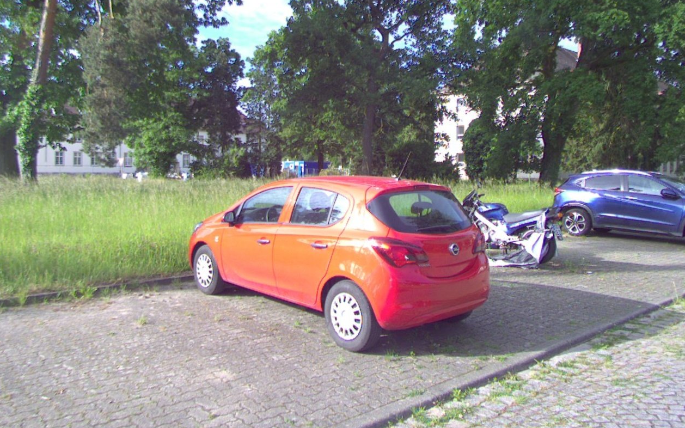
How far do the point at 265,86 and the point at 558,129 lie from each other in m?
28.3

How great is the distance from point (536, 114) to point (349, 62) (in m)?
12.5

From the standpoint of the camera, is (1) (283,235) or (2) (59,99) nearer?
(1) (283,235)

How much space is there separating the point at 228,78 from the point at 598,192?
144 feet

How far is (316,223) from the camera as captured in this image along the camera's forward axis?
5200 mm

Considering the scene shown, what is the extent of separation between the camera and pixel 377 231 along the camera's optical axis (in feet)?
15.5

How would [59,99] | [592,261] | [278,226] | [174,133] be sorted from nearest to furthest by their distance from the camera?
[278,226] < [592,261] < [59,99] < [174,133]

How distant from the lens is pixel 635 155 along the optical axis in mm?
48420

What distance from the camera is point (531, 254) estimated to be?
9029 millimetres

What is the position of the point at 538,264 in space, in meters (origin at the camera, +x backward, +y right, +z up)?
(-9.08, 3.11, -0.77)

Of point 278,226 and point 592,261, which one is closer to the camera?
point 278,226

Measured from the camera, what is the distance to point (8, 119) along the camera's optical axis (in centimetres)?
2353

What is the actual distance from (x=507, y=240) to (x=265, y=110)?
43663mm

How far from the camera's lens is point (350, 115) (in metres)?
37.1

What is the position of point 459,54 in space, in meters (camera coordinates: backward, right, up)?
(-27.45, 5.89, 7.79)

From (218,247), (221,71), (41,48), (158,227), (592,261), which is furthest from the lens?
(221,71)

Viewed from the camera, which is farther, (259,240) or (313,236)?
(259,240)

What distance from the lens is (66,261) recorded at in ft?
22.3

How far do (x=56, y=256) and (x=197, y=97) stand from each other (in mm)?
51386

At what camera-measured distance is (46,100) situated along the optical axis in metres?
24.0

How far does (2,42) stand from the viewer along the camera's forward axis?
1059 inches

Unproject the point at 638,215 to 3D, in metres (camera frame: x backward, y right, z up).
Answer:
(-12.79, 6.57, -0.01)

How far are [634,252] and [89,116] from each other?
1864 cm
